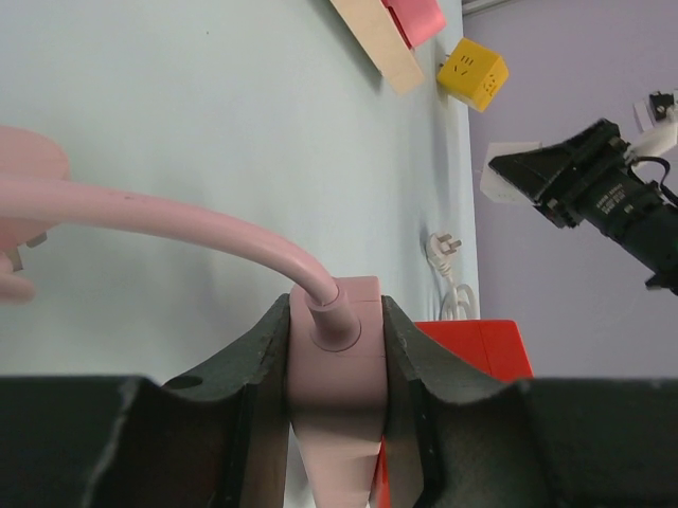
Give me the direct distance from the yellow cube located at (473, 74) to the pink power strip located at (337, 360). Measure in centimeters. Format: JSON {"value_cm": 50.1}
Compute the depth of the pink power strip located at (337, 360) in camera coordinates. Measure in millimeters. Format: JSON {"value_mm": 110}
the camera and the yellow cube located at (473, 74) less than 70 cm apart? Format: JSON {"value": true}
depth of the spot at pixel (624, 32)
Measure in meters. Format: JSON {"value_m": 0.595}
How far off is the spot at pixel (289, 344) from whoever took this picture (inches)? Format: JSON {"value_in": 4.5}
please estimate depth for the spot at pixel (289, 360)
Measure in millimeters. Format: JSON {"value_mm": 112}
